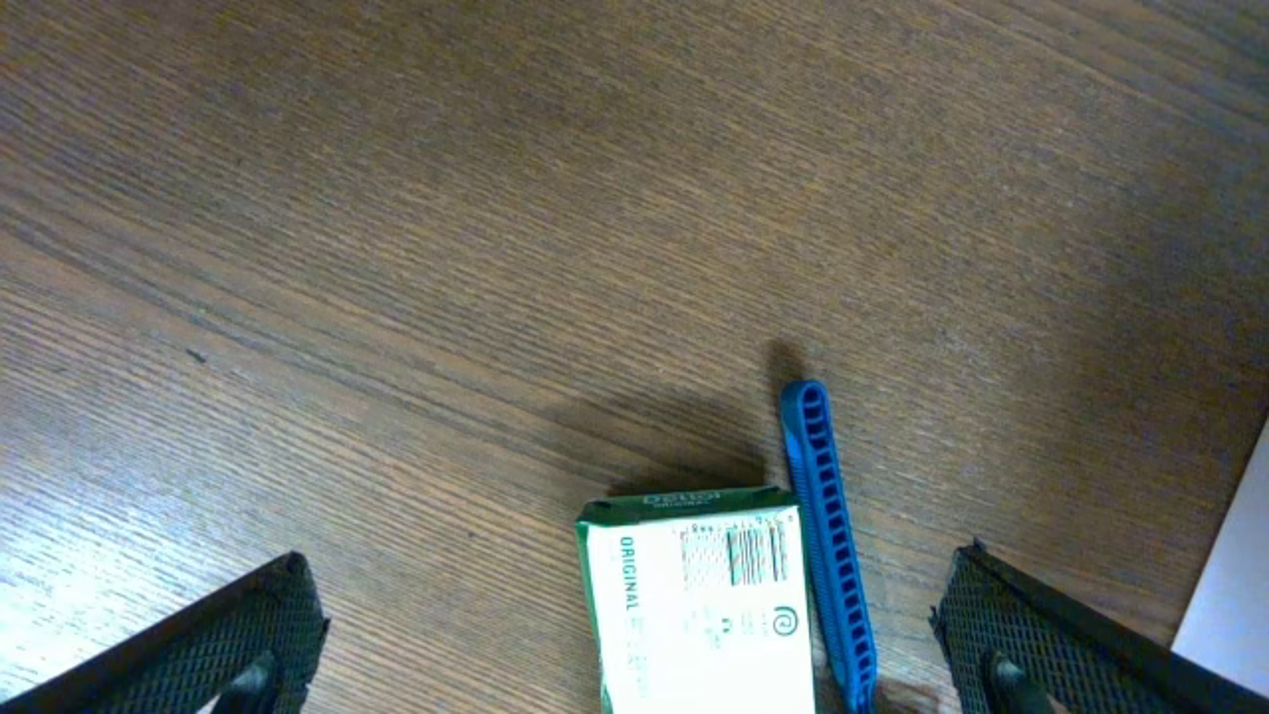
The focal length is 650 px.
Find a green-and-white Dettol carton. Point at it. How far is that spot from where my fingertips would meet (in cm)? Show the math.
Where the fingertips would meet: pixel (630, 586), depth ≈ 9.5 cm
Green-and-white Dettol carton: pixel (694, 576), depth ≈ 15.5 cm
Forward = object depth - fingertip depth = 15.5 - 9.5 = 6.0 cm
Right of the fingertips ≈ 1.5 cm
Down from the fingertips ≈ 1.9 cm
Straight-line distance = sqrt(forward^2 + right^2 + down^2) = sqrt(6.0^2 + 1.5^2 + 1.9^2) = 6.5 cm
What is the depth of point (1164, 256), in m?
0.183
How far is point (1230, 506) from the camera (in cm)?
18.3
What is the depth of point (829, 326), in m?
0.183
